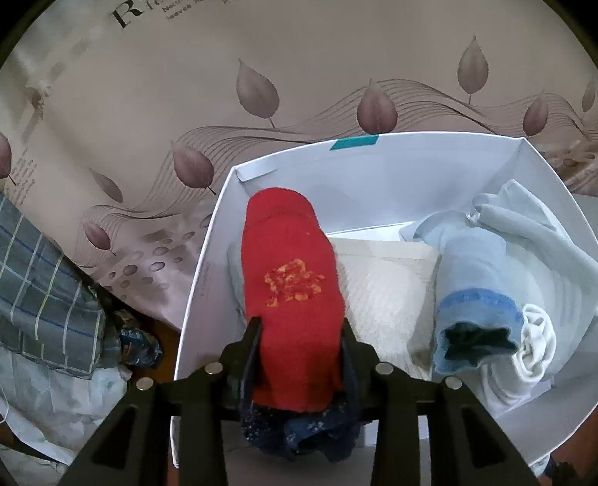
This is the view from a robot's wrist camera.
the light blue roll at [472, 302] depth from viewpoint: 0.089 metres
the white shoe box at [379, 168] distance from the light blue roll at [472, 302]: 0.135 metres
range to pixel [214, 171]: 0.352 metres
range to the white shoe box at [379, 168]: 0.187 metres
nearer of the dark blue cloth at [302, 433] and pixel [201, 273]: The dark blue cloth at [302, 433]
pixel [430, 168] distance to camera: 0.180 metres
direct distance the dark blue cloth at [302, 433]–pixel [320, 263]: 0.079 metres
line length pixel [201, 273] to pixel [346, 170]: 0.140 metres
